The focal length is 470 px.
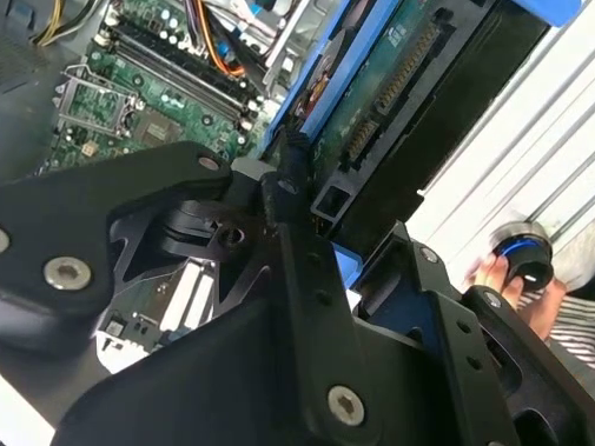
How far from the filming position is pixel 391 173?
0.391 feet

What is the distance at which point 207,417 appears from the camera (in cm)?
6.2

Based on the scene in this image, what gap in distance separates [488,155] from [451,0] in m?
0.41

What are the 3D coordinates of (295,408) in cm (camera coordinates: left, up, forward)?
(0.0, -2.4, 6.2)

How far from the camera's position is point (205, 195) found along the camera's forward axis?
108 millimetres

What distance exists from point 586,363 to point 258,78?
0.81 m

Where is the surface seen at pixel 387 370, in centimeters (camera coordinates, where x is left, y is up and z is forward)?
(-1.6, -2.6, 8.2)

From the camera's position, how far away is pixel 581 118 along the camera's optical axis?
0.45 metres

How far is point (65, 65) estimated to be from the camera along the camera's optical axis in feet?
1.37

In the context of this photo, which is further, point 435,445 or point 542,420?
point 542,420

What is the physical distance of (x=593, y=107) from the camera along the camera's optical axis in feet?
1.46

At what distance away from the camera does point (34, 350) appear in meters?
0.07

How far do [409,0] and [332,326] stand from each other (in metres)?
0.09

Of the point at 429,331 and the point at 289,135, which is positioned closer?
the point at 429,331

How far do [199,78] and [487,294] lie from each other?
0.37 meters

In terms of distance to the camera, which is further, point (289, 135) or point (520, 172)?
point (520, 172)

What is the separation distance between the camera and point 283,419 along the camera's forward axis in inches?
2.50

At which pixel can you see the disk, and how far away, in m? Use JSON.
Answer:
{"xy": [398, 77], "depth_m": 0.112}
